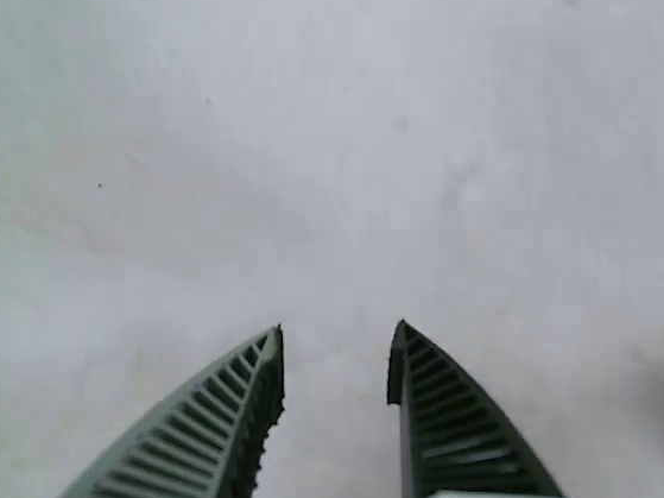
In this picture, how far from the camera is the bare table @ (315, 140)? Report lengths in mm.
Estimated at 138 mm.
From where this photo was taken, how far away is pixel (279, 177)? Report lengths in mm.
About 138 mm.
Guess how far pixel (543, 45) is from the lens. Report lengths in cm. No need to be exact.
Depth: 14 cm.
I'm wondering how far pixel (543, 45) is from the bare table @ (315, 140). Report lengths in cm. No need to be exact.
The distance is about 6 cm.
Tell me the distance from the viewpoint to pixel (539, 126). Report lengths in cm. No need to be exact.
About 15 cm.
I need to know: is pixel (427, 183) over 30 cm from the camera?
no
